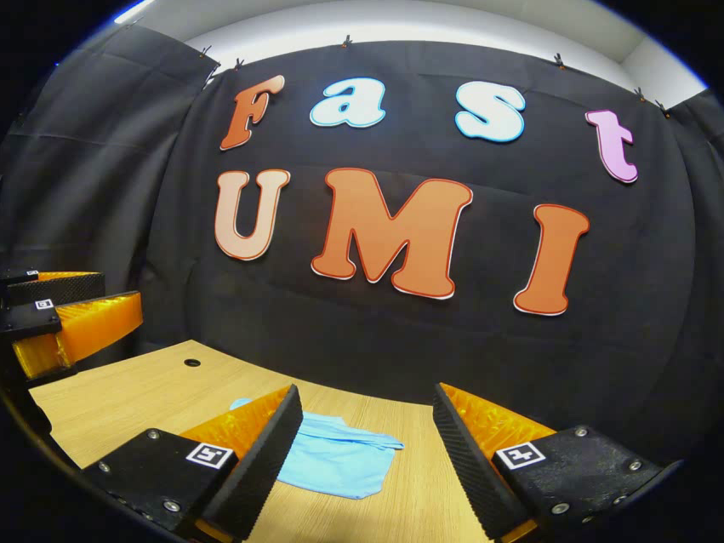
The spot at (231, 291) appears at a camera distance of 0.75 m.
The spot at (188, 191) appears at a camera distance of 0.75 m.
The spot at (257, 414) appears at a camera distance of 0.11 m.
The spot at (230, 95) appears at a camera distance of 0.73 m.
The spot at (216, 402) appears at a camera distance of 0.50 m.
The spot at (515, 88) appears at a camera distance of 0.48 m.
